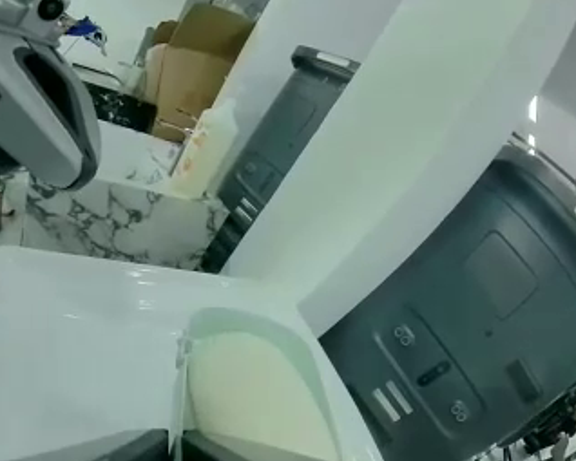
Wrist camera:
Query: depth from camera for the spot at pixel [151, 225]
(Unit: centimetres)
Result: 56.6 centimetres
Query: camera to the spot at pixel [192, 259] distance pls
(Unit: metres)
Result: 0.712 metres
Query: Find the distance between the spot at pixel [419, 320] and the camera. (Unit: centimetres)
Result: 64.8 centimetres
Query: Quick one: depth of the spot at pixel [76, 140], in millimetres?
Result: 113 millimetres
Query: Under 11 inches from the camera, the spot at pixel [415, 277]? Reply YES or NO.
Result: NO
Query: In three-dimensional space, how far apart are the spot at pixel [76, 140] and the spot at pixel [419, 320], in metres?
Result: 0.726 metres
